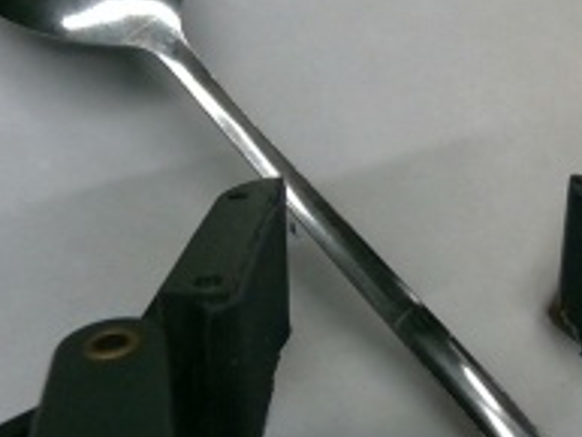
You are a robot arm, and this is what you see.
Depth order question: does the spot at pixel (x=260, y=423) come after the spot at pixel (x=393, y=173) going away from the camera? no
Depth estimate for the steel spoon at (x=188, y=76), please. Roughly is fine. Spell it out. one hundred twenty-two millimetres
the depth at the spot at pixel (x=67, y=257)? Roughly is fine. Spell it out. one hundred nineteen millimetres
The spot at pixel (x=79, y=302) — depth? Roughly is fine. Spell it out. one hundred seventeen millimetres
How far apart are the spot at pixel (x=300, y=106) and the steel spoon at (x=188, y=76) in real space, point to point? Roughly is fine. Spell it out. twenty-three millimetres
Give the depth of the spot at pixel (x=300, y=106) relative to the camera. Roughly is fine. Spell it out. one hundred thirty-two millimetres
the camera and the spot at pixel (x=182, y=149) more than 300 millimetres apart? no
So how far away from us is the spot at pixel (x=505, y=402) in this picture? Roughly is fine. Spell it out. one hundred seventeen millimetres
